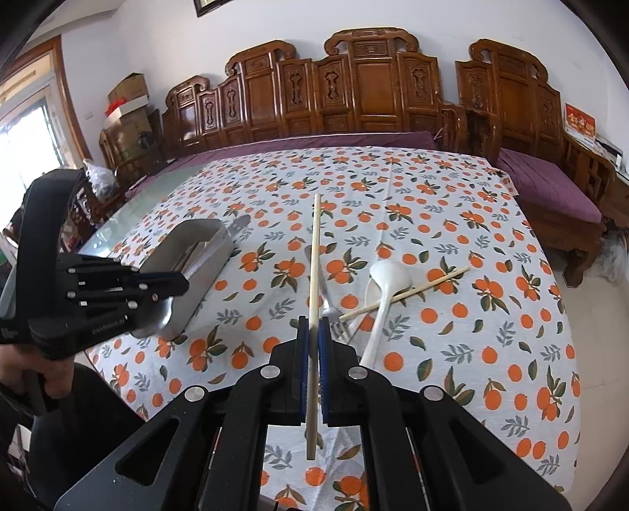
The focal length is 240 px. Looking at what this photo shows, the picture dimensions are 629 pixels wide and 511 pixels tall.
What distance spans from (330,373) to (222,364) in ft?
0.716

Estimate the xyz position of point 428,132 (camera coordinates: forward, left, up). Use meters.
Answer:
(1.026, -0.605, 0.697)

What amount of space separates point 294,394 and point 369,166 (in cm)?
58.9

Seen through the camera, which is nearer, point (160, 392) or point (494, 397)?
point (494, 397)

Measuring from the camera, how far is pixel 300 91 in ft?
3.814

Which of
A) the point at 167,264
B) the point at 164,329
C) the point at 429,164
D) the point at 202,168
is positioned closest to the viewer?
the point at 164,329

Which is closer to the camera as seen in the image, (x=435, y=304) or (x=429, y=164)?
(x=435, y=304)

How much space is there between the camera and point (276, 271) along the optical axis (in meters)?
0.348

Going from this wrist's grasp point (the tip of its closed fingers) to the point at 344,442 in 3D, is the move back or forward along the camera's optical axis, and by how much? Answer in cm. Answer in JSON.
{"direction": "forward", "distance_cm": 4.6}

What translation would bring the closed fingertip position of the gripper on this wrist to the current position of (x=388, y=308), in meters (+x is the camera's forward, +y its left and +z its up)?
(0.133, -0.084, -0.013)

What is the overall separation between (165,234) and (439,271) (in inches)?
22.54

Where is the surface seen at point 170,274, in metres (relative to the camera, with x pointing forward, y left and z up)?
(0.190, 0.127, -0.008)

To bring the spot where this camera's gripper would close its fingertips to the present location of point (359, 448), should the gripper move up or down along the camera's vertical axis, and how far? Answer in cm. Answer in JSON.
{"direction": "down", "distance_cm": 12.7}

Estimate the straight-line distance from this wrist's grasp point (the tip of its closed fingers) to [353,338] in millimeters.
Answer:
136

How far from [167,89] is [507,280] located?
8.022 ft

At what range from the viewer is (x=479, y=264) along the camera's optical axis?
0.946 feet

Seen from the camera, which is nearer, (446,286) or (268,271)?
(446,286)

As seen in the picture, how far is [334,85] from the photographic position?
3.553ft

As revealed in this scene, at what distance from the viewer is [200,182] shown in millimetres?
710

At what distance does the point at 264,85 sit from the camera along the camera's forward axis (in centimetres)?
119.6

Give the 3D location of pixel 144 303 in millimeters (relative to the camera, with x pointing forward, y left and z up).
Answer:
(145, 124, -28)

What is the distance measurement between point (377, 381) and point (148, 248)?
0.582 metres

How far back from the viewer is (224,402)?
71 millimetres

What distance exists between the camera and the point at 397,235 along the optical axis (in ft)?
1.179

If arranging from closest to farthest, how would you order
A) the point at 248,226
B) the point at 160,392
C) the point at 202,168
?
the point at 160,392, the point at 248,226, the point at 202,168

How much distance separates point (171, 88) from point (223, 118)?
72.7 centimetres

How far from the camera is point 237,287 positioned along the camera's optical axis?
0.339 metres
